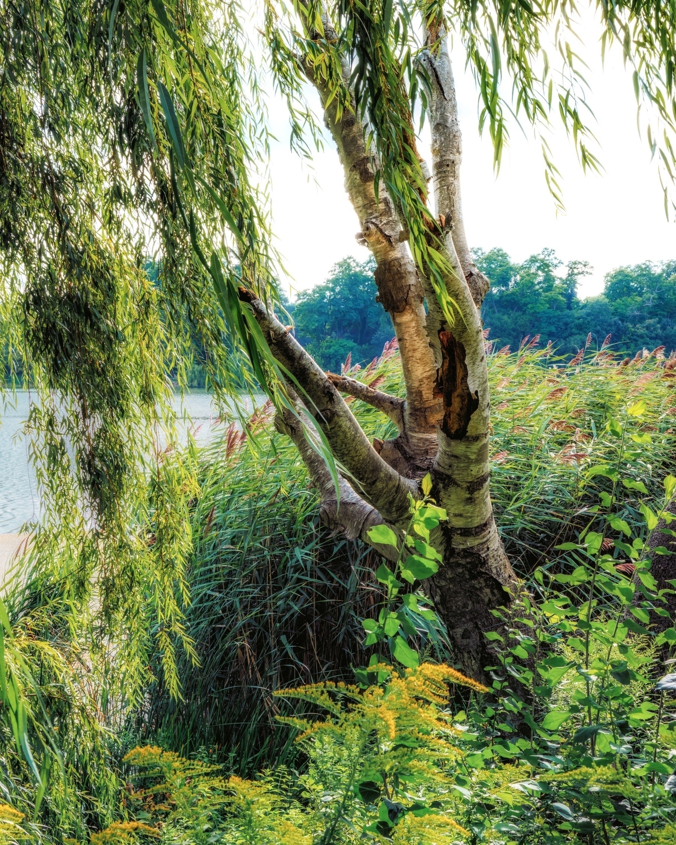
Operator: nearer the camera? the birch tree branch at pixel (390, 270) or the knot on tree trunk at pixel (455, 388)
Robot: Measured from the camera, the closer of the birch tree branch at pixel (390, 270) and the knot on tree trunk at pixel (455, 388) is the knot on tree trunk.
Operator: nearer the camera? the spot at pixel (308, 624) or the spot at pixel (482, 633)
Robot: Measured from the camera, the closer of the spot at pixel (308, 624) and the spot at pixel (482, 633) is the spot at pixel (482, 633).
Operator: For this image, determine the depth of the spot at pixel (213, 537). Report lengths in m. A rough figure will do.
Robot: In this image, the depth of the spot at pixel (213, 537) is roughly 5.2 meters.
Operator: Tell me the distance between the camera and the spot at pixel (196, 698). Report lengths in m. A rough figure will do.
Robot: The spot at pixel (196, 698) sits 4.6 meters from the camera.
